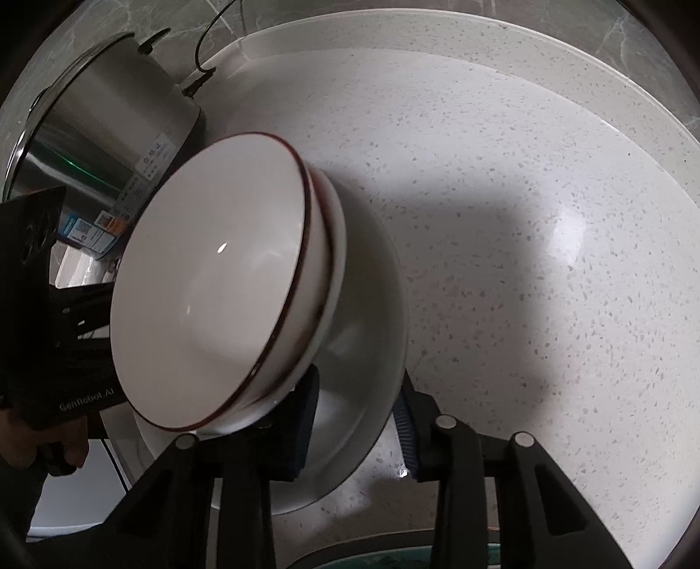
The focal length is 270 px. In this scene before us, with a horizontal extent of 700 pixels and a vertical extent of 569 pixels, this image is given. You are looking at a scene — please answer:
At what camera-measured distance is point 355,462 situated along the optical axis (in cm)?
8.5

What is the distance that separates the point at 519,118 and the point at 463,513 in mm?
248

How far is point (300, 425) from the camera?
7.7cm

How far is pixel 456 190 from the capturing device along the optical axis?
0.147m

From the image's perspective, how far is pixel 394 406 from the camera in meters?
0.099

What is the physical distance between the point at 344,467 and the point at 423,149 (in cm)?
19.2

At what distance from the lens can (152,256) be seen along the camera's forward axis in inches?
4.77

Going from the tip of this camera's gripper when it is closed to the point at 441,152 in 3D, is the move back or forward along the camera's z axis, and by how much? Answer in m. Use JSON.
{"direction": "forward", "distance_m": 0.028}

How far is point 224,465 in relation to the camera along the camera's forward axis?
57mm

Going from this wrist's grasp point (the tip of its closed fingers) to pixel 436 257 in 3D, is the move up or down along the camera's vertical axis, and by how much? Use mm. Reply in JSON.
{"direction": "up", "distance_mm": 62}

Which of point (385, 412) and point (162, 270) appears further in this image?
point (162, 270)

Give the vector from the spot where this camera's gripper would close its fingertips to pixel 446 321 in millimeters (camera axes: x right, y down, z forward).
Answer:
(47, -27, 2)

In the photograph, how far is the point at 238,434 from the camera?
7.1 centimetres

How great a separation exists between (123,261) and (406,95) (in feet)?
0.823

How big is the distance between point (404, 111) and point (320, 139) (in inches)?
2.93

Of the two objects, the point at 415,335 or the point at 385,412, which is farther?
the point at 415,335

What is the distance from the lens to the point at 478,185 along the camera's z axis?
14.4 cm

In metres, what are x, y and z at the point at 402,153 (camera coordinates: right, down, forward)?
(0.035, -0.105, 0.165)

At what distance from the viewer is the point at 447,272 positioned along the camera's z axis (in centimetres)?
13.7

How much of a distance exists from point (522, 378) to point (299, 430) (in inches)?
4.31

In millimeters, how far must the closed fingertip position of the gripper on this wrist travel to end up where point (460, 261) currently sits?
83

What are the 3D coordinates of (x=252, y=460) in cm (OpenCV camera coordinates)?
(-2.7, 4.2, 6.0)

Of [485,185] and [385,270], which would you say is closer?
[385,270]

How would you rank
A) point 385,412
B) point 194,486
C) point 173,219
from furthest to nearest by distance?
point 173,219, point 385,412, point 194,486

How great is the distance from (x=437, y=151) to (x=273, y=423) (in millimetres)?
185

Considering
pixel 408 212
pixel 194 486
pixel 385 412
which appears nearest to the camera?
pixel 194 486

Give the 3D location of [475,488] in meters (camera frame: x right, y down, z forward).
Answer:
(0.030, 0.045, 0.049)
